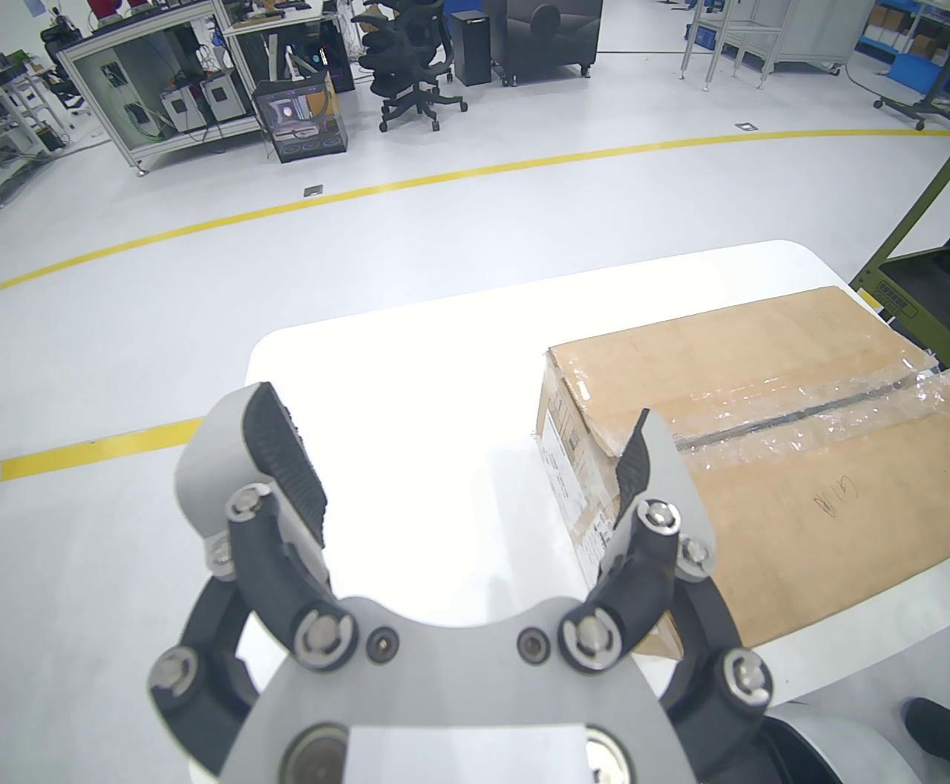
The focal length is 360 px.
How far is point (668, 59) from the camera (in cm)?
325.5
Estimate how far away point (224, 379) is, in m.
1.36
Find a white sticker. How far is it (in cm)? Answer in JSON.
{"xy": [572, 502], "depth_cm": 34.5}
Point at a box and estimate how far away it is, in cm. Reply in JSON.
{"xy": [799, 442], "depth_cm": 25.0}
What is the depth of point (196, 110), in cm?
232.3
